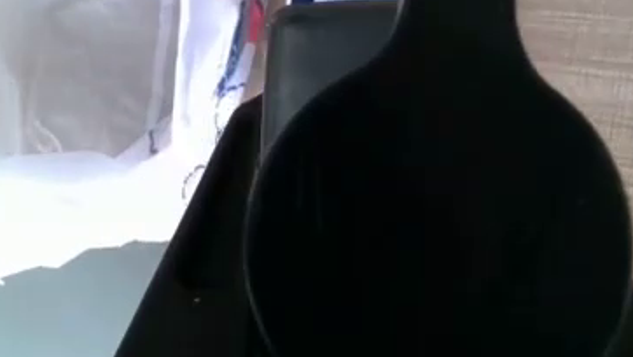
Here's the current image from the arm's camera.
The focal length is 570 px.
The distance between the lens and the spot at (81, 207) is 33.8 centimeters.
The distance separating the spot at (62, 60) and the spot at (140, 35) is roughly 6.9 centimeters.
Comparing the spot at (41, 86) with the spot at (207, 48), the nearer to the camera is the spot at (207, 48).
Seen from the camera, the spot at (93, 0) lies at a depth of 38.5 centimeters.
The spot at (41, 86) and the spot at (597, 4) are 36.3 centimeters apart.
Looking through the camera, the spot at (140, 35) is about 37.6 centimeters away.
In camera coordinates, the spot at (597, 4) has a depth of 27.3 centimeters.
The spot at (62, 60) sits 40.1 centimeters from the camera.
